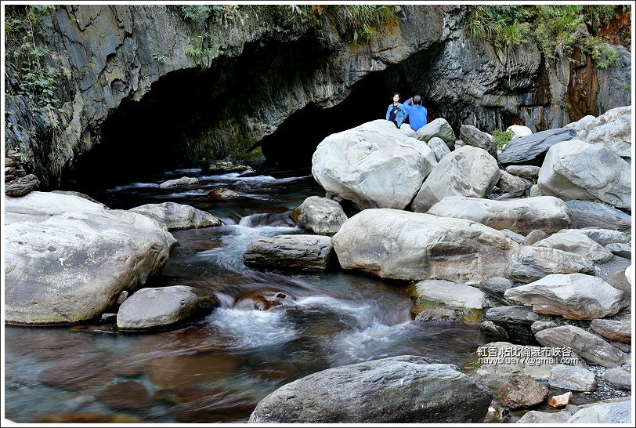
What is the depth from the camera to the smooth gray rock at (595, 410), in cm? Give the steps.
Edge pixels: (568, 420), (631, 419)
True size across the view ≈ 32.4 cm
Apparent size = √((631 - 568)² + (420 - 419)²) = 63 px
Focal length ≈ 480 px
Depth = focal length · true size / apparent size = 480 · 32.4 / 63 = 246.9 cm
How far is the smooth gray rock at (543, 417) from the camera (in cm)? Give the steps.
Edge pixels: (522, 416), (570, 417)
True size across the view ≈ 32.3 cm
Apparent size = √((570 - 522)² + (417 - 416)²) = 48 px
Depth = focal length · true size / apparent size = 480 · 32.3 / 48 = 323.0 cm
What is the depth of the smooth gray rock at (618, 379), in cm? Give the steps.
Edge pixels: (602, 378), (631, 378)
True size across the view ≈ 23.0 cm
Apparent size = 631 - 602 = 29 px
Depth = focal length · true size / apparent size = 480 · 23.0 / 29 = 380.7 cm
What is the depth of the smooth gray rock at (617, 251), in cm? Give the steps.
Edge pixels: (605, 246), (631, 253)
True size across the view ≈ 33.2 cm
Apparent size = √((631 - 605)² + (253 - 246)²) = 27 px
Depth = focal length · true size / apparent size = 480 · 33.2 / 27 = 590.2 cm
